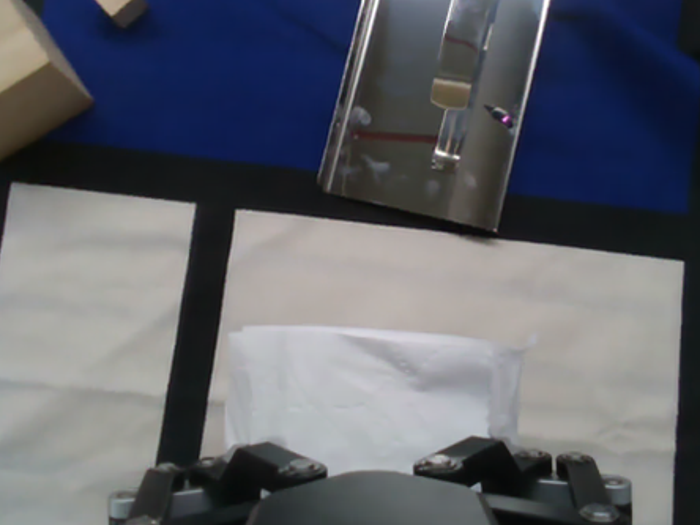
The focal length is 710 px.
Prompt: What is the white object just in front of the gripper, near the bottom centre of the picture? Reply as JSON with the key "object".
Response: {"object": "folded white sheet"}

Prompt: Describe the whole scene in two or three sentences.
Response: A black gripper reaches in from the bottom edge over a folded white sheet that lies on a cream panel with black borders. Beyond it is a blue cloth area with a shiny metallic object that has a slot in it. Pieces of light wood sit toward the upper left.

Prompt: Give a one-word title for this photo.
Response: Workspace

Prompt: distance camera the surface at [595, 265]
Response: Approximately 0.378 m.

